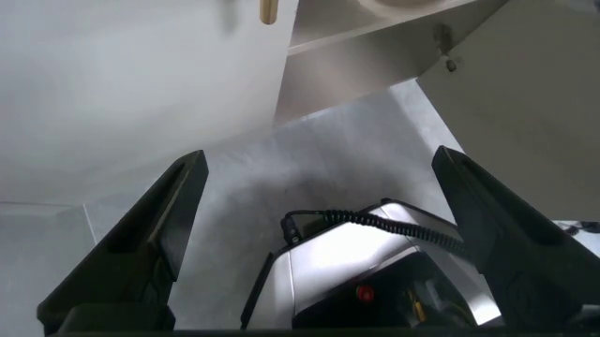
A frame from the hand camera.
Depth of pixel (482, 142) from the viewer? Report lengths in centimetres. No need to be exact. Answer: 63 cm.
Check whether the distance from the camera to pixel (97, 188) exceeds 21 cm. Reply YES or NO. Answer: YES.
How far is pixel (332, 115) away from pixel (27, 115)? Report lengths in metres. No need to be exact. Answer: 0.62 m.
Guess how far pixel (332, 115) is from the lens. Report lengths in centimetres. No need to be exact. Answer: 78 cm.
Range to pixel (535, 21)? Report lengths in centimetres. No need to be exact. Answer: 43 cm.
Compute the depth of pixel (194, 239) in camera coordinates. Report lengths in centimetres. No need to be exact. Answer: 68 cm.
